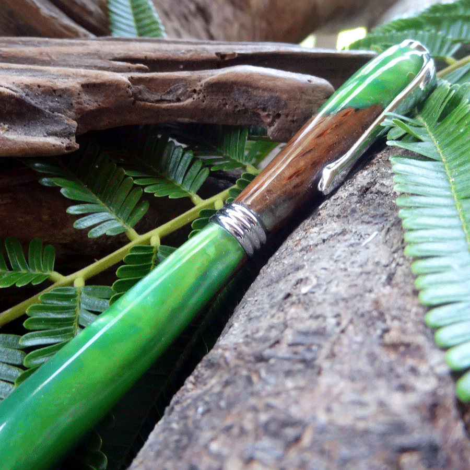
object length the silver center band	1.1 centimetres
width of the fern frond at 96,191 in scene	1.8 centimetres
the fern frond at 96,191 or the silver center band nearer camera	The silver center band
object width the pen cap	1.3 centimetres
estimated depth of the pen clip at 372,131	10.8 centimetres
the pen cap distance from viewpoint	10.7 centimetres
